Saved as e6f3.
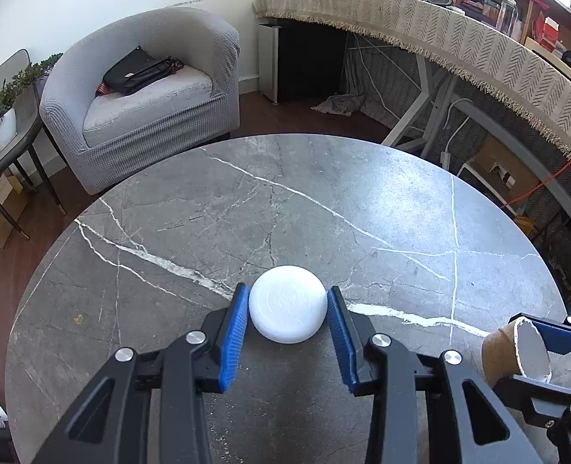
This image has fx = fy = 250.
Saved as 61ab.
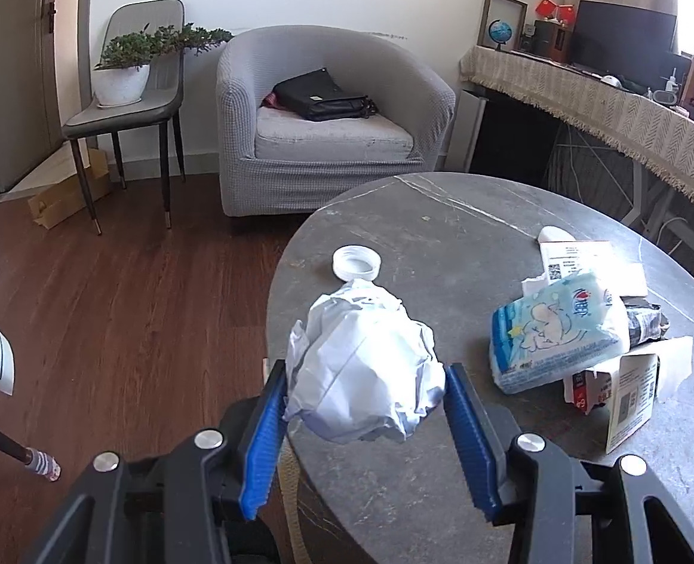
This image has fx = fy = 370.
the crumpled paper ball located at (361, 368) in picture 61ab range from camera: 9.6 cm
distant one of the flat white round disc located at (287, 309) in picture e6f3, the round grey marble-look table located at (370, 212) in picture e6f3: the round grey marble-look table
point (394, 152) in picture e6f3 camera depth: 21.0 cm
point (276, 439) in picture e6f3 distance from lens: 8.6 cm
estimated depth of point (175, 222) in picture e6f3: 15.5 cm
